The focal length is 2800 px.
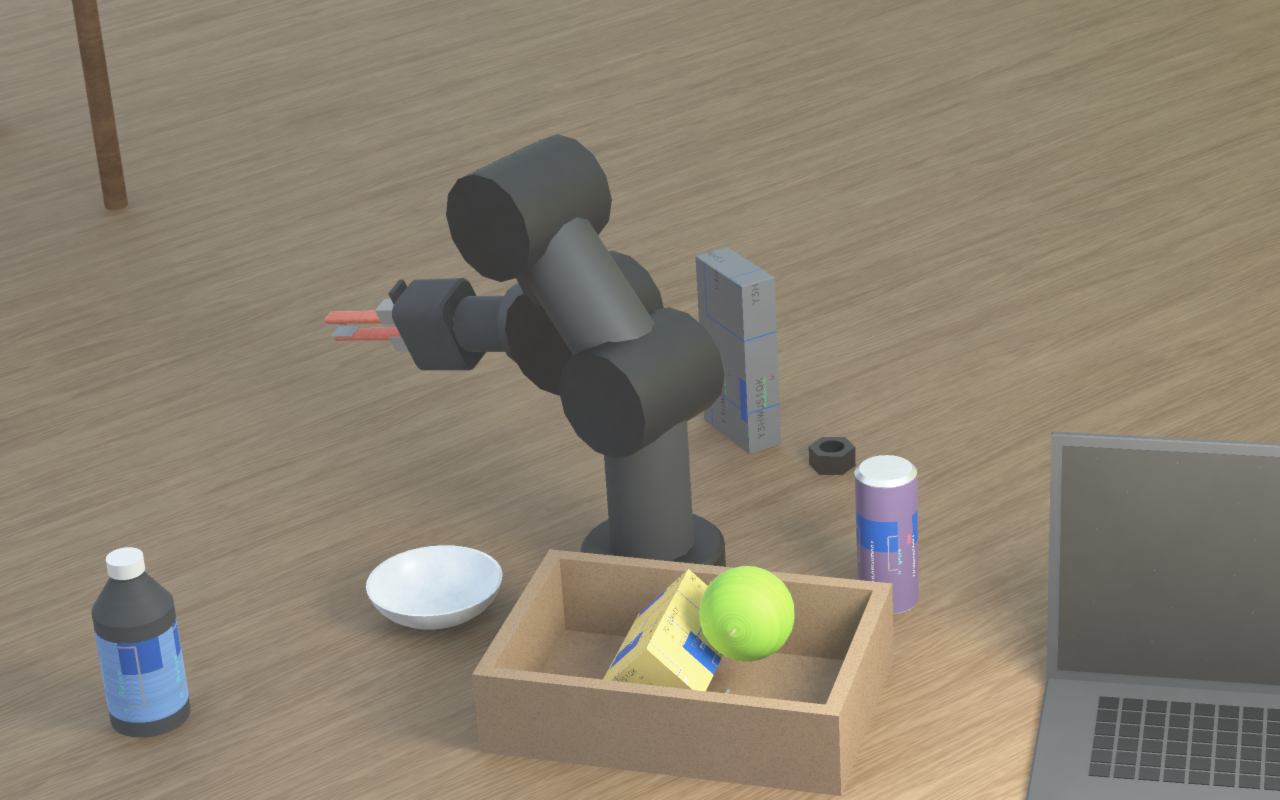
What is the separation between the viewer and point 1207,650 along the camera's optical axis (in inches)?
88.83

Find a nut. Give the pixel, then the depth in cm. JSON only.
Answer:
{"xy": [832, 455], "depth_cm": 264.0}

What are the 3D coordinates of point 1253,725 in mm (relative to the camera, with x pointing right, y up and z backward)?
(486, -258, -2218)

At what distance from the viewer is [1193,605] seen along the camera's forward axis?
7.366ft

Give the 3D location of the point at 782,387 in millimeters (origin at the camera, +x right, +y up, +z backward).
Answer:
(143, 13, -2815)

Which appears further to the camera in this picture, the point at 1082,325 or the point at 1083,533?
the point at 1082,325

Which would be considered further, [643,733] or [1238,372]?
[1238,372]

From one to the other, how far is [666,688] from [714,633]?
7.2 centimetres

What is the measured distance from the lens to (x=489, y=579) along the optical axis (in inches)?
97.60

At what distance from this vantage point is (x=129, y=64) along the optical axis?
3.773 metres

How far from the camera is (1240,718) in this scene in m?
2.230

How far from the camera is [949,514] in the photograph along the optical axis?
2.569 metres

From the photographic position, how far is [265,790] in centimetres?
224.2

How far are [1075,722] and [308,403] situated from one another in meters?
0.950

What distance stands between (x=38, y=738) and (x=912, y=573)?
75.0 cm

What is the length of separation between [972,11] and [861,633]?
1686 mm

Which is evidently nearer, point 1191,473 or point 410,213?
point 1191,473

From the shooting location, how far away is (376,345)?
9.699 feet

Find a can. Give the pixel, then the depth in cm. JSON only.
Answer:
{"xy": [888, 527], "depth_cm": 237.4}
